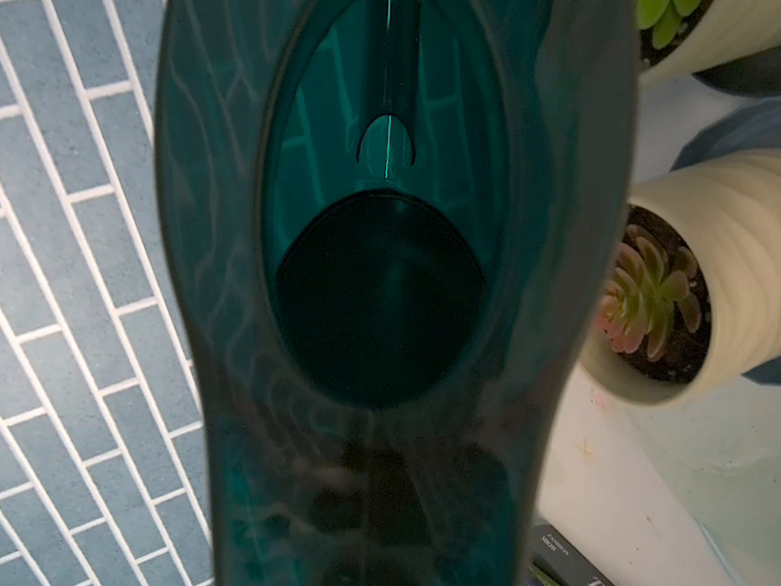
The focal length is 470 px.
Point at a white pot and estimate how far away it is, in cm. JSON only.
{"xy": [763, 213], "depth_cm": 19.8}
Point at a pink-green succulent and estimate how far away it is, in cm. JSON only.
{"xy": [647, 291], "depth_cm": 23.4}
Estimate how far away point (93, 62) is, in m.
0.346
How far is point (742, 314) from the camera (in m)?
0.193
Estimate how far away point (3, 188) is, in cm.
35.5
